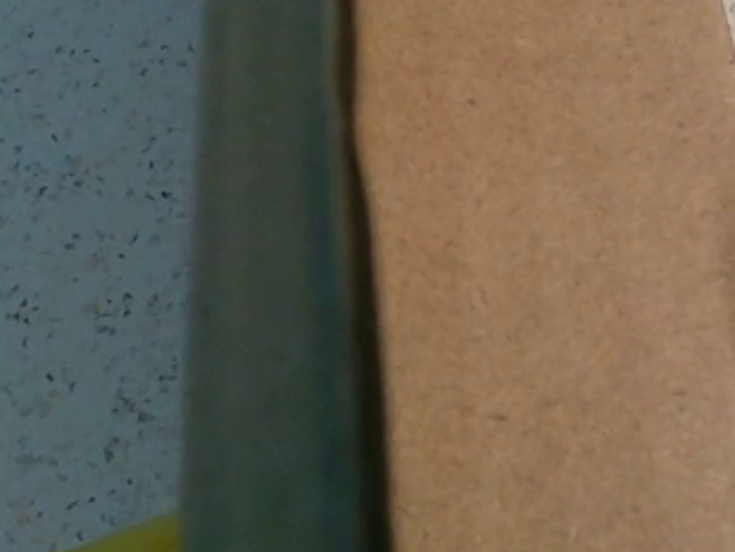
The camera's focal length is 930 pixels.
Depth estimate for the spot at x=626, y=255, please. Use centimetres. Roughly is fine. Roughly 7 cm.
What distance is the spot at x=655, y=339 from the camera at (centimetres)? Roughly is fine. Maybe 7 cm.
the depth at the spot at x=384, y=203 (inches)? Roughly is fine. It's roughly 3 in from the lens.
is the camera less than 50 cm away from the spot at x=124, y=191 Yes
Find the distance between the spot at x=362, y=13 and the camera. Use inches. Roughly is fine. It's 3 in away.
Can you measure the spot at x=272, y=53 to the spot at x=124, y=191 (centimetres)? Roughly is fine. ~20 cm
